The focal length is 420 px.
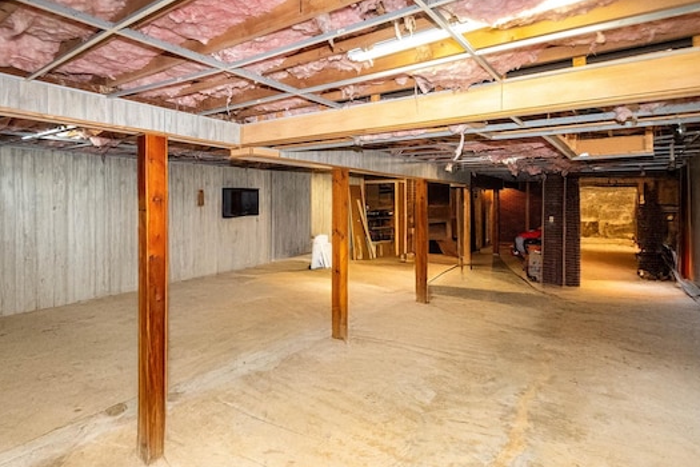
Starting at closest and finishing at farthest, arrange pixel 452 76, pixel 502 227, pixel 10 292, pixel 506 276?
pixel 452 76 < pixel 10 292 < pixel 506 276 < pixel 502 227

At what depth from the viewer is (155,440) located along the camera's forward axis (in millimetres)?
2378

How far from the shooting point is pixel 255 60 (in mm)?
1947

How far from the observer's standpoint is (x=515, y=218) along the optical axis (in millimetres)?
13441

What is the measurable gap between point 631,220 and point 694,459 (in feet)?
52.1

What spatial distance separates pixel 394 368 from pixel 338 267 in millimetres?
1283

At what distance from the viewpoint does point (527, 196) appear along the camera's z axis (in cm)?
1276

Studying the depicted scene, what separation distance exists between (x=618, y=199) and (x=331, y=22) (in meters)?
17.4

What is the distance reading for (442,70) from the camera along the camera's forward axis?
6.93 ft

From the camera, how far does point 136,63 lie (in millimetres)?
2087

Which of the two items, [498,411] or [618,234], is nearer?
[498,411]

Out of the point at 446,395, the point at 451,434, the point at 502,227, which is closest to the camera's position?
the point at 451,434

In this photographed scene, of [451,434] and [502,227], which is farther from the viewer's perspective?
[502,227]

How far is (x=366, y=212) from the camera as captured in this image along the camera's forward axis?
10.9 m

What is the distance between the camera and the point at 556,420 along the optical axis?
108 inches

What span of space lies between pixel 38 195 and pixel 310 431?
509 centimetres

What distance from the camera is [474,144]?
4342 millimetres

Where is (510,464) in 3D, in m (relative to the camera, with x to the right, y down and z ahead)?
(0.89, 1.28, 2.29)

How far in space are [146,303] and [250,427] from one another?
3.44ft

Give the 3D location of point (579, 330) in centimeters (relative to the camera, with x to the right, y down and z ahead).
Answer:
(262, 111, 477)

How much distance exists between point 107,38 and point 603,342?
483 cm

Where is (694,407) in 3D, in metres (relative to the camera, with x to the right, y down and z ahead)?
(2.42, 1.22, 2.92)

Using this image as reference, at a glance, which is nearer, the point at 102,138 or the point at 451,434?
the point at 451,434
